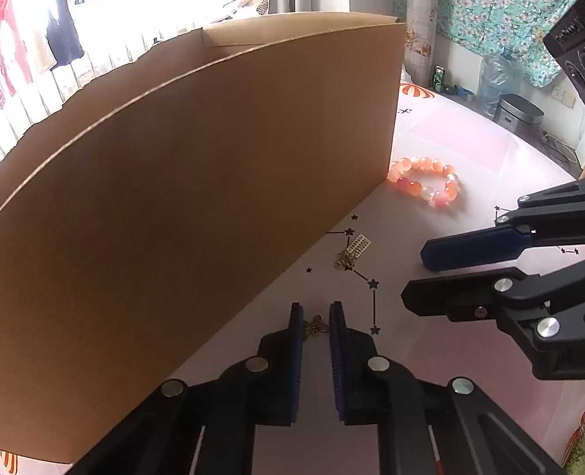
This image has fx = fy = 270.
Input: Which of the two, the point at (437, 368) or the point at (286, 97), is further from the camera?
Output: the point at (437, 368)
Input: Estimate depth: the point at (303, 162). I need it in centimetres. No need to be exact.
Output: 10 centimetres
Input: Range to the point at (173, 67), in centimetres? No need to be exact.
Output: 21 centimetres
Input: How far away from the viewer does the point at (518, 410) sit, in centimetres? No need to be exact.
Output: 7 centimetres
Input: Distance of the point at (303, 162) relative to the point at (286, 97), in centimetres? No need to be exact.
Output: 3 centimetres
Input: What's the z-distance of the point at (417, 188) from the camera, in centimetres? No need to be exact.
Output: 16 centimetres
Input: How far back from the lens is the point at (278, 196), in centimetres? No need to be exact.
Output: 11 centimetres
